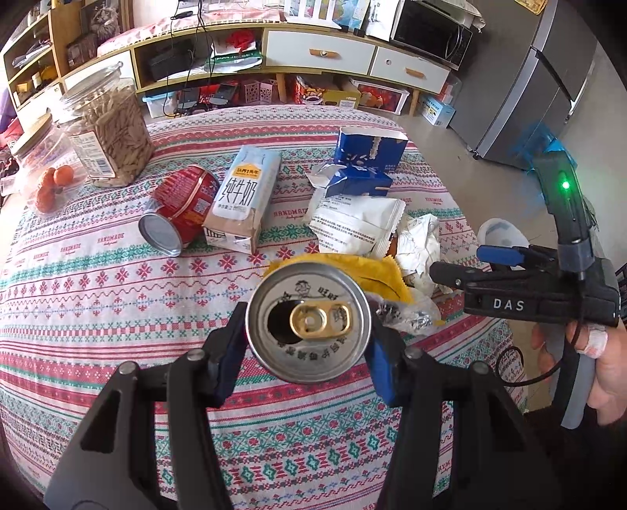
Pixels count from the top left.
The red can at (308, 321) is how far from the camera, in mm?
approximately 87 millimetres
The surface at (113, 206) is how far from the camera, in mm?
approximately 226 millimetres
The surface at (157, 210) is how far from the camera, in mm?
approximately 176 millimetres
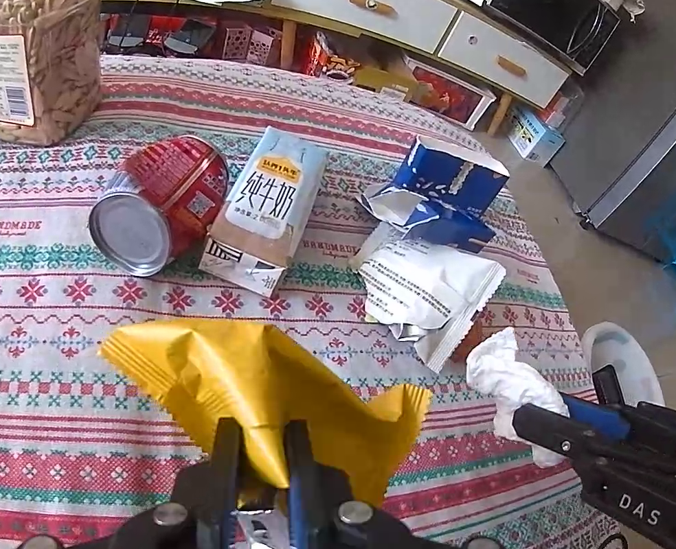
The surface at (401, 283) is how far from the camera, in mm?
approximately 264 millimetres
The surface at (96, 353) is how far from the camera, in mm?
approximately 181 millimetres
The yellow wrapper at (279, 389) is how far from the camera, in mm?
approximately 110 millimetres
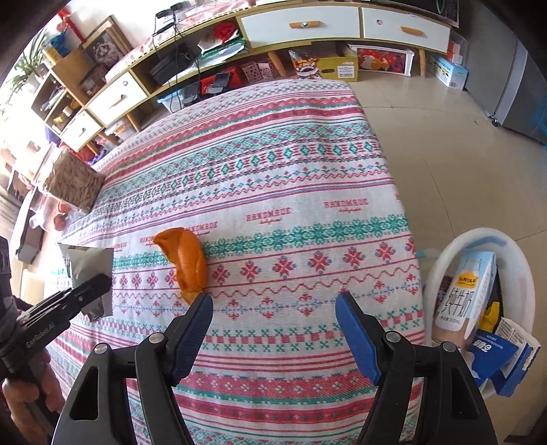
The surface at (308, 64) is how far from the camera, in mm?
approximately 625 millimetres
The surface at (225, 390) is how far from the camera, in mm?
approximately 141 millimetres
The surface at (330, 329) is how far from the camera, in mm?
approximately 143 millimetres
